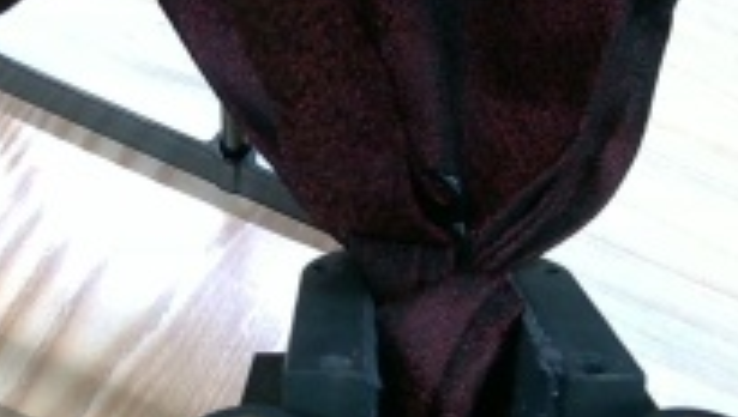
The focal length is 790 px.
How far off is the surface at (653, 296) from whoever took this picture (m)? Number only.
0.272
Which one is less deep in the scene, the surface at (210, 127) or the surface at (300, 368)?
surface at (300, 368)
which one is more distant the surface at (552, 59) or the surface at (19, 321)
surface at (19, 321)
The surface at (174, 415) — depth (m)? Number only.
0.217
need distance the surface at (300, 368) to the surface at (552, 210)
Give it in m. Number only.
0.036
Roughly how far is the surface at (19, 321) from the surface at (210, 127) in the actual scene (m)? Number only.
0.090
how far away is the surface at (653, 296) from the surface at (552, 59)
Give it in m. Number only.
0.208
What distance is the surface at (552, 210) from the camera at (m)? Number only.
0.092
